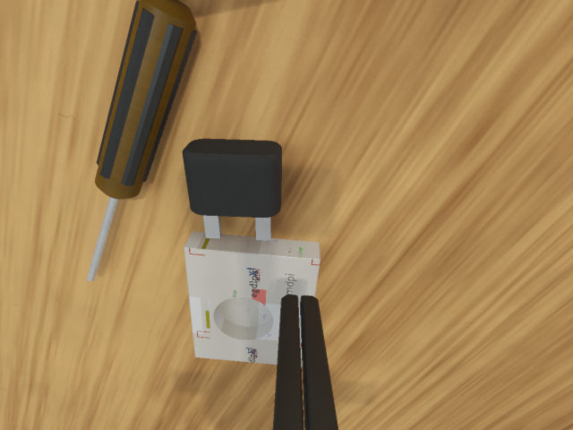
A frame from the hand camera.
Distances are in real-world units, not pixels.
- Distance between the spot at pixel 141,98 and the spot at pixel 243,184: 4 centimeters
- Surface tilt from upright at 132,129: 80°
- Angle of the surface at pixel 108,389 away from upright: 90°
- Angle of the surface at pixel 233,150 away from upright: 1°
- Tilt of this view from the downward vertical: 31°
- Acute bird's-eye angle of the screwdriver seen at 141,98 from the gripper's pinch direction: 66°
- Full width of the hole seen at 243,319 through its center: 3 centimeters
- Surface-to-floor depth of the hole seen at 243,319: 1 centimeter
